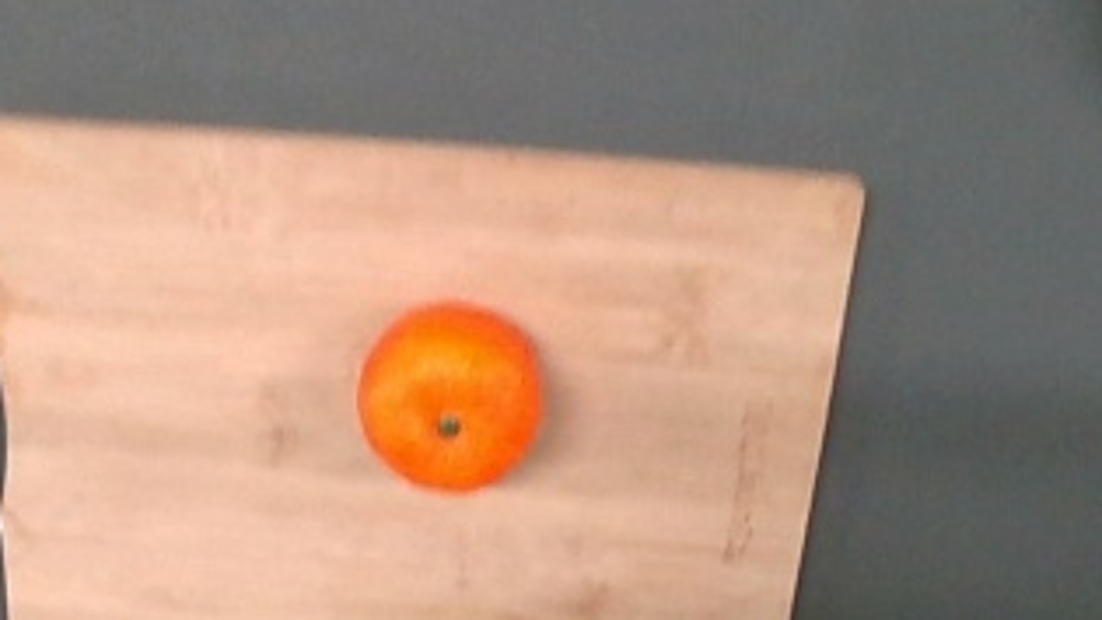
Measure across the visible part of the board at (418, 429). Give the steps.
Real span ≈ 32.6 cm
Opposite edges: (0, 394), (816, 464)
Span in the image = √((816 - 0)² + (464 - 394)²) = 819 px
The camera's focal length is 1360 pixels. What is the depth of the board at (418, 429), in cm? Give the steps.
Depth = focal length × real span / span in the image = 1360 × 32.6 / 819 = 54.1 cm
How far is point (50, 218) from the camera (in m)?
0.52
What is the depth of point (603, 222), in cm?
49.9
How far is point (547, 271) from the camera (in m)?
0.51
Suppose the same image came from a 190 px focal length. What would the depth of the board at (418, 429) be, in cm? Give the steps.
Depth = focal length × real span / span in the image = 190 × 32.6 / 819 = 7.6 cm
